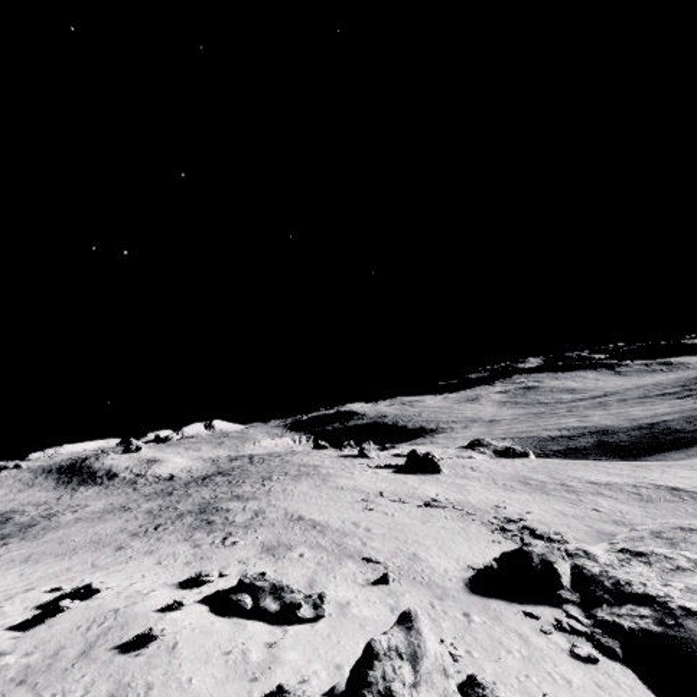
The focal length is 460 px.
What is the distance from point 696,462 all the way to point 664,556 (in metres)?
49.6

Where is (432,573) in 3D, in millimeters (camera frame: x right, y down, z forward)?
(3941, 10699, 20526)

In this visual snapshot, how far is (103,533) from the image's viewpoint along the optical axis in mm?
30141

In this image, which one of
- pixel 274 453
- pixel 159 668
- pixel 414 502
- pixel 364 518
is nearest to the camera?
pixel 159 668

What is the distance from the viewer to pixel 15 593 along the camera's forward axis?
15412mm

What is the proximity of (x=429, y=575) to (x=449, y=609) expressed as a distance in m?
3.53

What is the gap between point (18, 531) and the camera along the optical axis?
124 ft

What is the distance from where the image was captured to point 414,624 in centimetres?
976

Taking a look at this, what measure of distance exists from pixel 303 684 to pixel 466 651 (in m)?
6.05

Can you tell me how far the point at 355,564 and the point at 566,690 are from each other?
10.2 metres

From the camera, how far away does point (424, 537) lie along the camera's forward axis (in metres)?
26.7

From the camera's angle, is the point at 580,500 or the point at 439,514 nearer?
the point at 439,514

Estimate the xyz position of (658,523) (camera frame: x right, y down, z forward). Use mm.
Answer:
(22968, 13130, 31972)

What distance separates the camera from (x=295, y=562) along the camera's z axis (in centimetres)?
2035

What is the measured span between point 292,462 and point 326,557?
39.4m

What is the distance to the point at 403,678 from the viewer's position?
8.73 m

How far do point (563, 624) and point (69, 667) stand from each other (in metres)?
16.4

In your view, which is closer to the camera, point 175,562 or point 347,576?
point 347,576

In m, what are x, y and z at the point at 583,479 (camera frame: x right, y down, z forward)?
(26.43, 15.09, 49.34)

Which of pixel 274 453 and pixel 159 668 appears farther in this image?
pixel 274 453

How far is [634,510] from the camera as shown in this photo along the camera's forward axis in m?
36.9

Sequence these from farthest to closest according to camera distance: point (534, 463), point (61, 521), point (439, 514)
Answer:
1. point (534, 463)
2. point (61, 521)
3. point (439, 514)

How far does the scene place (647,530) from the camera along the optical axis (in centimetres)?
2990
